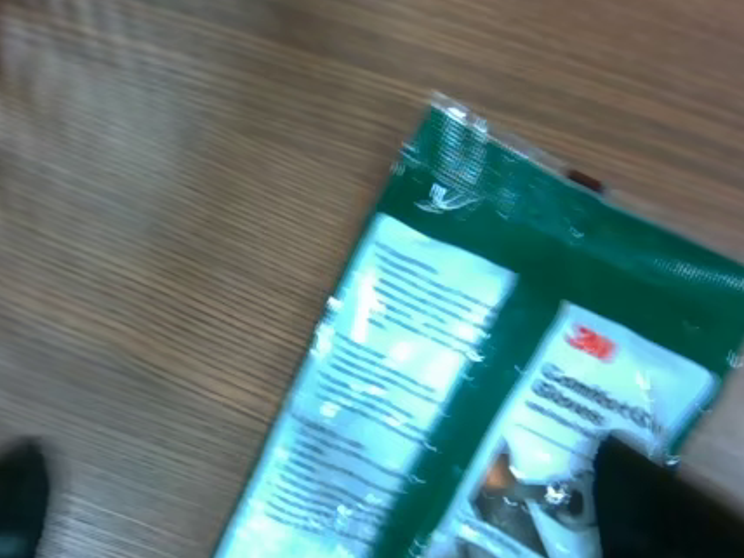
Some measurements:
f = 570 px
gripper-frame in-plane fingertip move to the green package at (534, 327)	8cm to the right, 3cm down
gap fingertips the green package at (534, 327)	13cm
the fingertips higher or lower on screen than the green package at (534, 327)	lower
